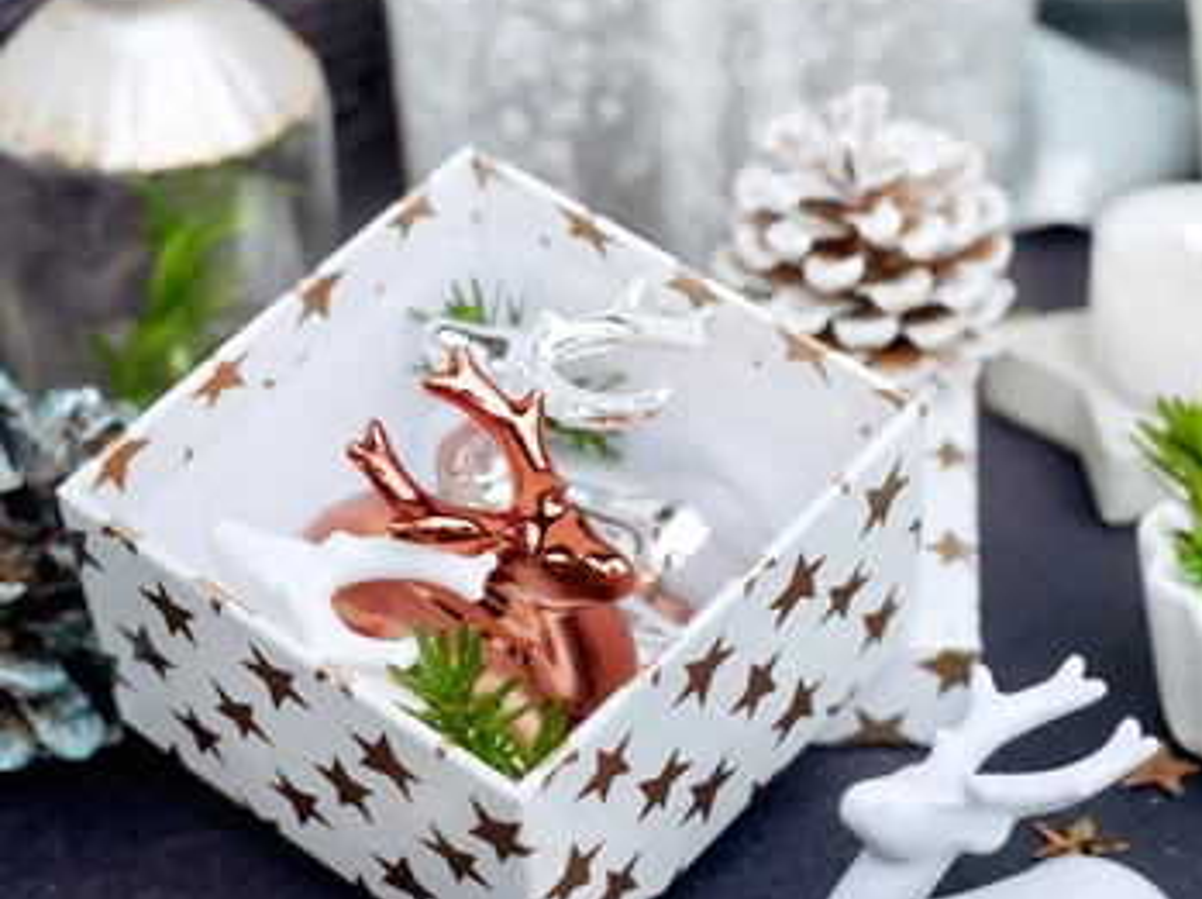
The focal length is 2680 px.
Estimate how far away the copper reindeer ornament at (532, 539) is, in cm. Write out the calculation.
Endpoints: (322, 520), (638, 665)
Real size ≈ 8.1 cm
Apparent size = sqrt((638 - 322)^2 + (665 - 520)^2) = 348 px
Depth = focal length * real size / apparent size = 2680 * 8.1 / 348 = 62.4 cm
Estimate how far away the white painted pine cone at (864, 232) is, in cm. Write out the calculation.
Endpoints: (749, 158), (1006, 314)
Real size ≈ 8.5 cm
Apparent size = sqrt((1006 - 749)^2 + (314 - 158)^2) = 301 px
Depth = focal length * real size / apparent size = 2680 * 8.5 / 301 = 75.7 cm
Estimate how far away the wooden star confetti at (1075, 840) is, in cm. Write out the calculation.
Endpoints: (1038, 851), (1129, 849)
Real size ≈ 2.3 cm
Apparent size = sqrt((1129 - 1038)^2 + (851 - 849)^2) = 91 px
Depth = focal length * real size / apparent size = 2680 * 2.3 / 91 = 67.7 cm
